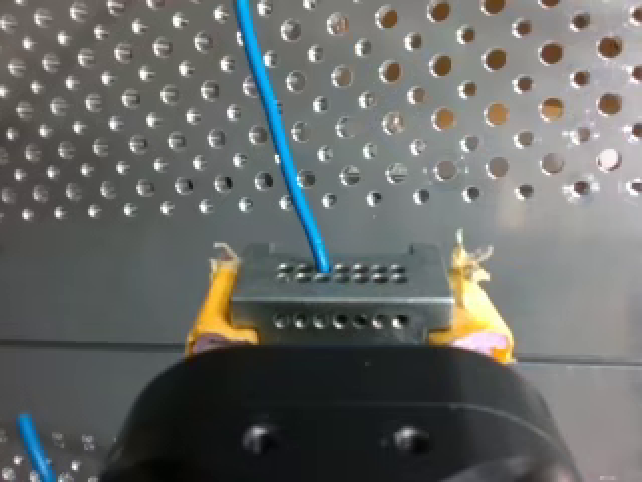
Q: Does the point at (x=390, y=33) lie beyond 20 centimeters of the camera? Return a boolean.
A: True
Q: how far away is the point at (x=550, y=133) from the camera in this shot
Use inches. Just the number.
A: 8.9
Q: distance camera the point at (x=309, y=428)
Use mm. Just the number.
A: 73
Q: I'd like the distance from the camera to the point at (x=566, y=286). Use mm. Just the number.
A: 237
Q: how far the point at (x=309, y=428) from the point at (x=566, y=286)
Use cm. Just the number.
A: 19.2
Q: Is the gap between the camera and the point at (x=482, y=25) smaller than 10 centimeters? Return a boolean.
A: False
